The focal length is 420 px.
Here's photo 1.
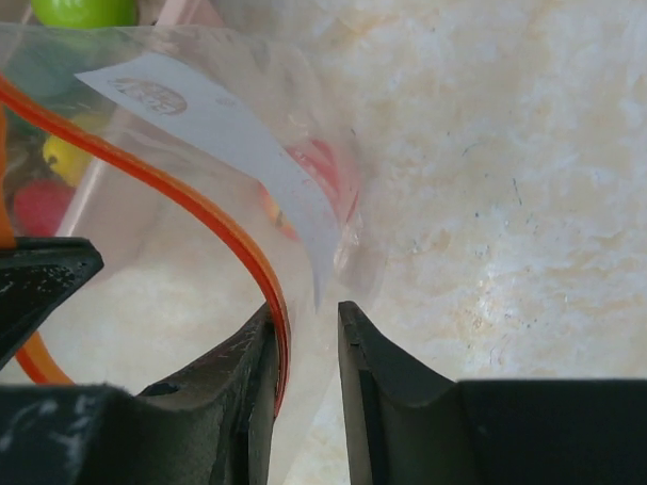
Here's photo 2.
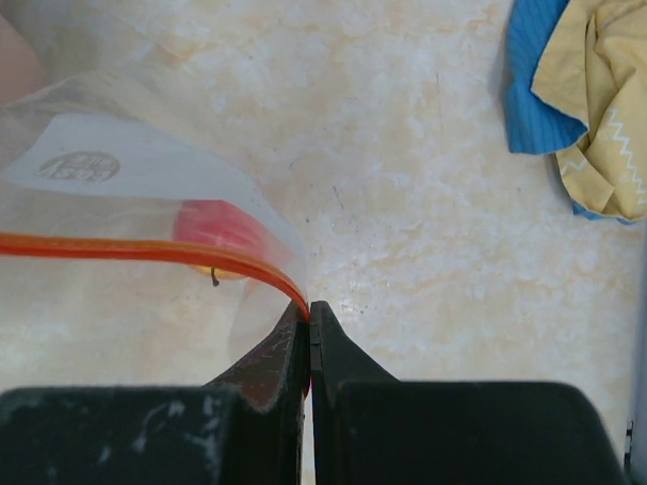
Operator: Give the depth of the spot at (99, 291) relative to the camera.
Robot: 15.1 inches.
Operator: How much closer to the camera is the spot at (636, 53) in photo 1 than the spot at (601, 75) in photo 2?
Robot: 3.0 inches.
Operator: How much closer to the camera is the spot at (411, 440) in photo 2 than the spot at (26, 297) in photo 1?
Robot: 5.2 inches.
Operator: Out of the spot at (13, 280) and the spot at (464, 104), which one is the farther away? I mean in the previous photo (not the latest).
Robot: The spot at (464, 104).
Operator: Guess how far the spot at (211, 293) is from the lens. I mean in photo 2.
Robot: 15.8 inches.
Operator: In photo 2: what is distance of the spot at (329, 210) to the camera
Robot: 16.5 inches.
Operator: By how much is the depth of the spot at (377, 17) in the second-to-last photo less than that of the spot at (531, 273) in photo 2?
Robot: 3.6 inches.
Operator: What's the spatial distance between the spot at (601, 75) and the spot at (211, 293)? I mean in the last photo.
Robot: 17.5 inches.
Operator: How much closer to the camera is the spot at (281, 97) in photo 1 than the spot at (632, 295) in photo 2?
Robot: 4.1 inches.
